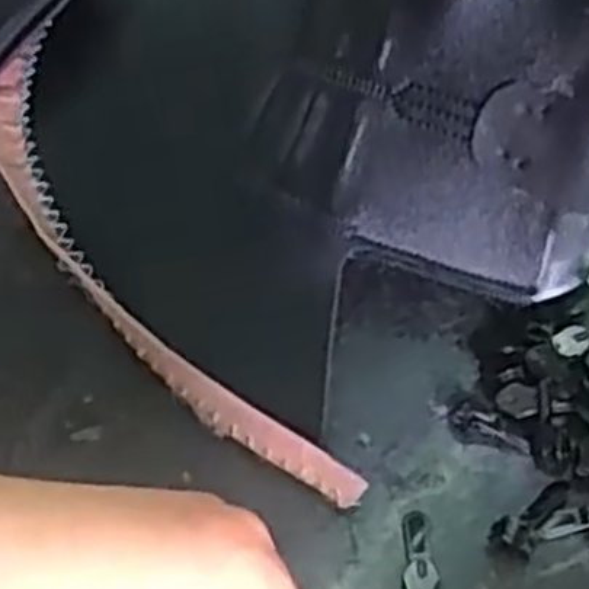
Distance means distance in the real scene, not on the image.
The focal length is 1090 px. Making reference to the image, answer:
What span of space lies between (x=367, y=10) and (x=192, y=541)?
17.1cm

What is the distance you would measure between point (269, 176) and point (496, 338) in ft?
0.284

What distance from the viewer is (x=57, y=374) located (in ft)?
1.134

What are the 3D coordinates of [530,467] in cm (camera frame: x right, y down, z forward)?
(7.0, 5.1, 32.1)

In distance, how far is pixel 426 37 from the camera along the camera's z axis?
0.318m

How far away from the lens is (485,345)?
0.340m

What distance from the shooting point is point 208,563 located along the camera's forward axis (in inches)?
9.15

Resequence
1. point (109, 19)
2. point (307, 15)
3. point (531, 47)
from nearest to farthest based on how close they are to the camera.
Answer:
point (531, 47)
point (307, 15)
point (109, 19)

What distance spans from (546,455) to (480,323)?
48 mm

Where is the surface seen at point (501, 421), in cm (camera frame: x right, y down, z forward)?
(6.2, 3.8, 32.6)

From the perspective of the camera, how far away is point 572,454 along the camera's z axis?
0.319 meters

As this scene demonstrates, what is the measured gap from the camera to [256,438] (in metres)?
0.318

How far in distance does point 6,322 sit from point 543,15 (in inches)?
7.47

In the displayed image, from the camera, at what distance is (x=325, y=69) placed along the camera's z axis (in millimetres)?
334

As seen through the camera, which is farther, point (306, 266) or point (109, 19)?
point (109, 19)

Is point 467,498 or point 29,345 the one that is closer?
point 467,498

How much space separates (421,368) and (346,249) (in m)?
0.044

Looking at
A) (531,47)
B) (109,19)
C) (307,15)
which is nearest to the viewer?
(531,47)

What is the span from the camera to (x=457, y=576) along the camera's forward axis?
30.9cm

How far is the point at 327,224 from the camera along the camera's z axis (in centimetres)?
33.4

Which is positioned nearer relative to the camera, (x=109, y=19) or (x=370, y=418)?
(x=370, y=418)

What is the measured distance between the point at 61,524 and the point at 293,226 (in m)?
0.138

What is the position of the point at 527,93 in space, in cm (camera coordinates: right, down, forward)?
(6.5, -5.6, 31.1)
